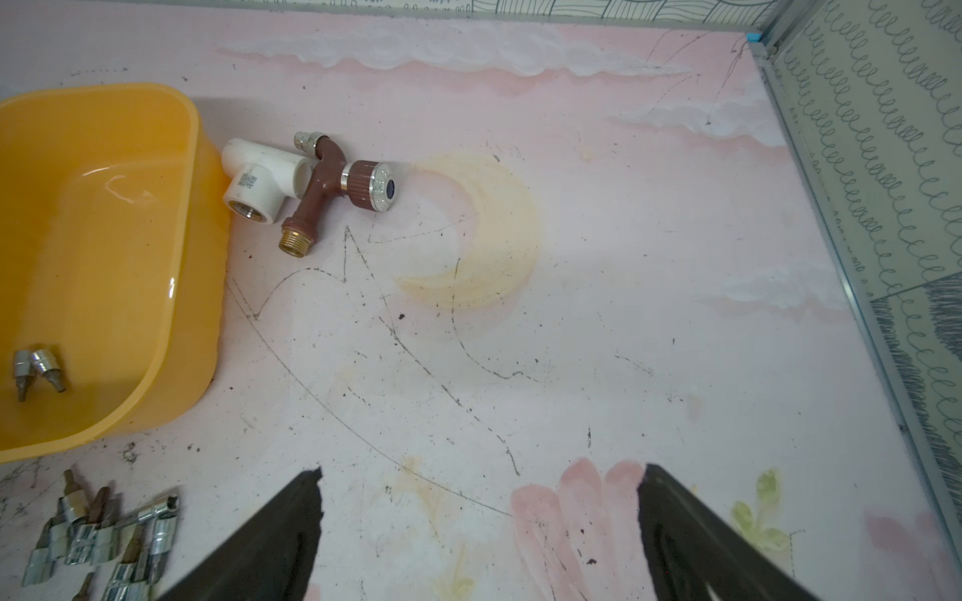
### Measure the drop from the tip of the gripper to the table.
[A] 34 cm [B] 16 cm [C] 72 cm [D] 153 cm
B

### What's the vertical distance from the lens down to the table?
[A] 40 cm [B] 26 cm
B

